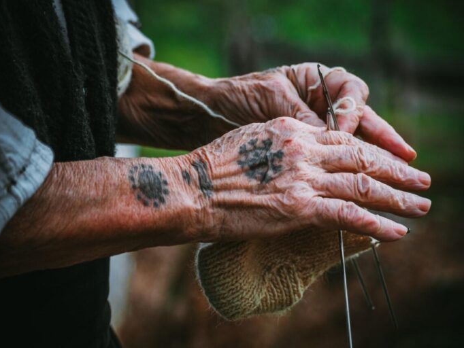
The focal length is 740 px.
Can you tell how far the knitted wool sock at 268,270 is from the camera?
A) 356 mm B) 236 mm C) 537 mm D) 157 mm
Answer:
C
